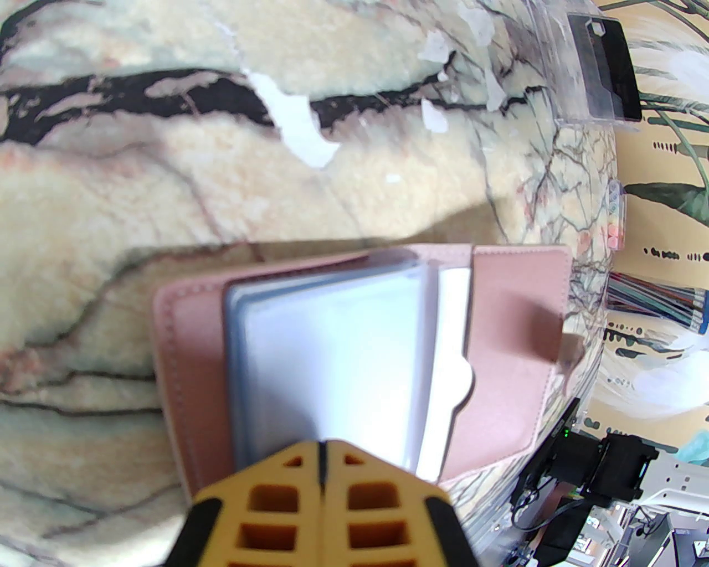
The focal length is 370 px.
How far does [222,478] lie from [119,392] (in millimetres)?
33

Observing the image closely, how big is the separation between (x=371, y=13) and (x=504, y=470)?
1.032 ft

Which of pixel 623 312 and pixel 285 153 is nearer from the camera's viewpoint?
pixel 285 153

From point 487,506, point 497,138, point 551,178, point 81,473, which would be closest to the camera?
point 81,473

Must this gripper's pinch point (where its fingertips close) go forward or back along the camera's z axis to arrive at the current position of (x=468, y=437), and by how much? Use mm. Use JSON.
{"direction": "forward", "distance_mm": 36}

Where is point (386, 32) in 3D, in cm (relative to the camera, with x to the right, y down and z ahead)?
(2.1, -7.6, 9.8)

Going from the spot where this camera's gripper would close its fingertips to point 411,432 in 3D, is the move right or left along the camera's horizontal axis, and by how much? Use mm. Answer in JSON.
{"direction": "right", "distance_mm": 35}

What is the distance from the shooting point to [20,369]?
0.176 feet

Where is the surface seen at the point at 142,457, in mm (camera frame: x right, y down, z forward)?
(-43, 44, 73)

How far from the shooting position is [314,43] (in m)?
0.084

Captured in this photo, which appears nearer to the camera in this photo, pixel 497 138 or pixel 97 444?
pixel 97 444

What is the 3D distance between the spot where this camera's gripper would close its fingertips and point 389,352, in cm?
3.4

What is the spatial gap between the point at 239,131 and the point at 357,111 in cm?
3.6

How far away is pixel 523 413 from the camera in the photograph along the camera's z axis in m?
0.136

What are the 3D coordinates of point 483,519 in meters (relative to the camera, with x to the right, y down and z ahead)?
(0.149, 0.226, 0.251)

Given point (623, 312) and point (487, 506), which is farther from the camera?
point (623, 312)

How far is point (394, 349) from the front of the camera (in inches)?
3.88

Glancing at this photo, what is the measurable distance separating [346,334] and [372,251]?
0.027 metres

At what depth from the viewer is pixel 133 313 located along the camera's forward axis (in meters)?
0.069

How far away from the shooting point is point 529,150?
0.169 meters

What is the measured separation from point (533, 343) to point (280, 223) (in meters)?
0.111

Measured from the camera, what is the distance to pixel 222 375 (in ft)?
0.248

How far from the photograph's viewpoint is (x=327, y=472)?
0.072 meters

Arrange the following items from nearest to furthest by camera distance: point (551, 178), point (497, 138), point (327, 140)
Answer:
1. point (327, 140)
2. point (497, 138)
3. point (551, 178)

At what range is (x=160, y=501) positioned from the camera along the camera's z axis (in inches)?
3.00

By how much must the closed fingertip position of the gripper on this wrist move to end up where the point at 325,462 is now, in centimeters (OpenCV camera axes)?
(0.6, -0.2, -1.5)

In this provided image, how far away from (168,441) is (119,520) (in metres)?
0.032
